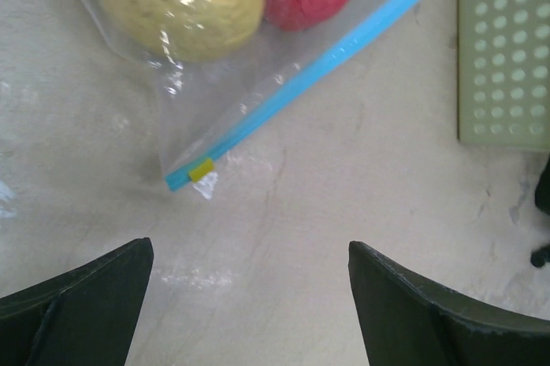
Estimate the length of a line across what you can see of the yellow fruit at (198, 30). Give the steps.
Real size ≈ 5.9 cm
Endpoints: (121, 30), (256, 30)
Size in the image = 256 − 121 = 135 px
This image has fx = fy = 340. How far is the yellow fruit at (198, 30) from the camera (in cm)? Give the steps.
Distance from the camera = focal length × real size ÷ size in the image = 340 × 5.9 ÷ 135 = 14.9 cm
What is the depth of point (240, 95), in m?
0.217
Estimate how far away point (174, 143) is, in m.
0.201
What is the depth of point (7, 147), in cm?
16.1
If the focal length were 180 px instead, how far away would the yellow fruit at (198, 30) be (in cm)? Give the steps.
Distance from the camera = focal length × real size ÷ size in the image = 180 × 5.9 ÷ 135 = 7.9 cm
